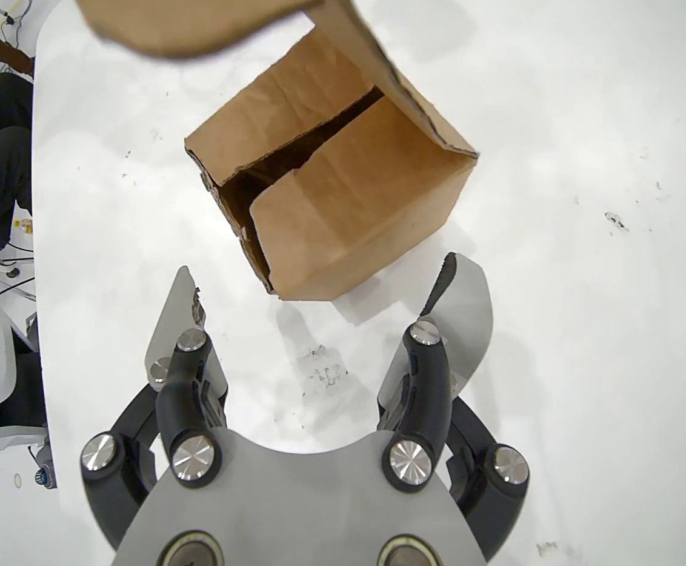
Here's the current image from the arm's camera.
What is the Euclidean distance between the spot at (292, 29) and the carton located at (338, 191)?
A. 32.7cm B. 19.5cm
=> B
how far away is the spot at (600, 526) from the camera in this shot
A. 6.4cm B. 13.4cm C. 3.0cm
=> B
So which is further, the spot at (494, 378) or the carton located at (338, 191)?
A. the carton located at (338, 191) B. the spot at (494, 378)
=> B
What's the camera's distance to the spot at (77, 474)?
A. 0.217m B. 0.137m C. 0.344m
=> A
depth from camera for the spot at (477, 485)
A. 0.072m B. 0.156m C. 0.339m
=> A
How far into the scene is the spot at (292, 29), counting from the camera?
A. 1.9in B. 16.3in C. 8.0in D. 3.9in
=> C
